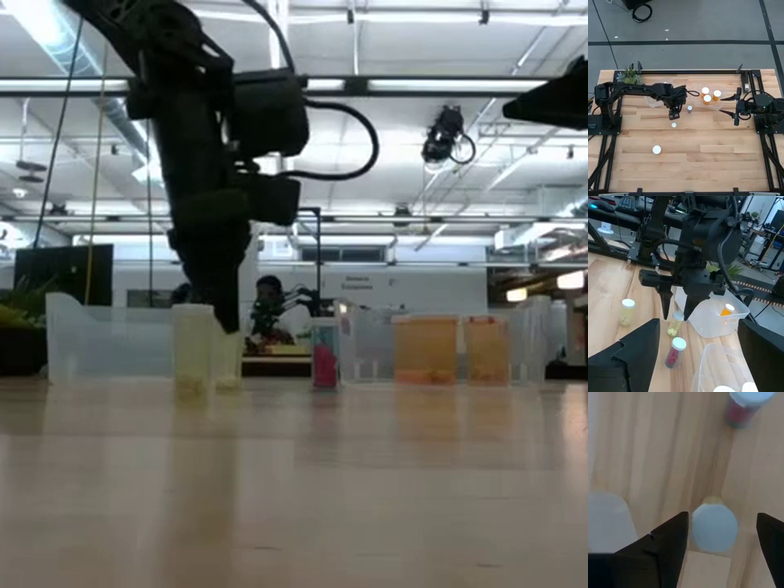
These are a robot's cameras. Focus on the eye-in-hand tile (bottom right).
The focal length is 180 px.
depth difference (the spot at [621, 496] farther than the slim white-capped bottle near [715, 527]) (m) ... 0.071
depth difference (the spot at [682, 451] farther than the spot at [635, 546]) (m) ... 0.090
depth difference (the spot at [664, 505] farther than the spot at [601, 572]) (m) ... 0.126
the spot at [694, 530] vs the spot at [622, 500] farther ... spot at [622, 500]
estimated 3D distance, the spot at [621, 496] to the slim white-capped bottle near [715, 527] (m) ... 0.103
